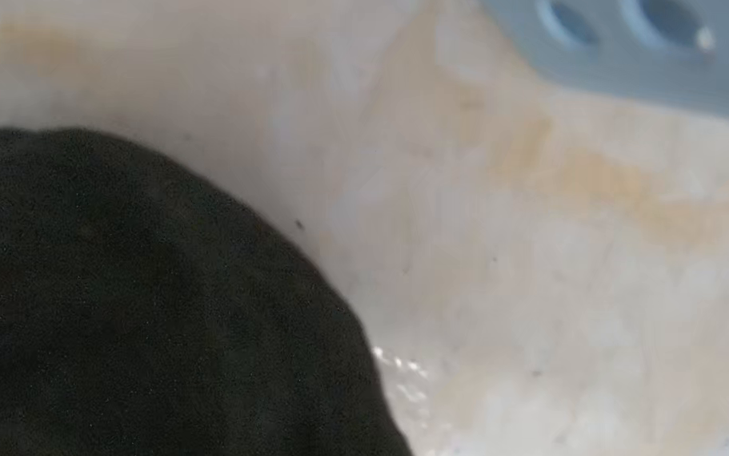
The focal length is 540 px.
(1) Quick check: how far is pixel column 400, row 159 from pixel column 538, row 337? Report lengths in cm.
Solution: I'd say 4.2 cm.
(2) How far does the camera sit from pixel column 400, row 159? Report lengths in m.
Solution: I'd estimate 0.090 m.
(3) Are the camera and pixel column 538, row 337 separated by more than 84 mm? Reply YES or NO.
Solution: YES
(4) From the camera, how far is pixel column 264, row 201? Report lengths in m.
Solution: Roughly 0.085 m.
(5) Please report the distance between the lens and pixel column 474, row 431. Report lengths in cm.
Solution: Somewhere near 10.7 cm.
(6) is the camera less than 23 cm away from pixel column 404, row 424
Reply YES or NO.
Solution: YES
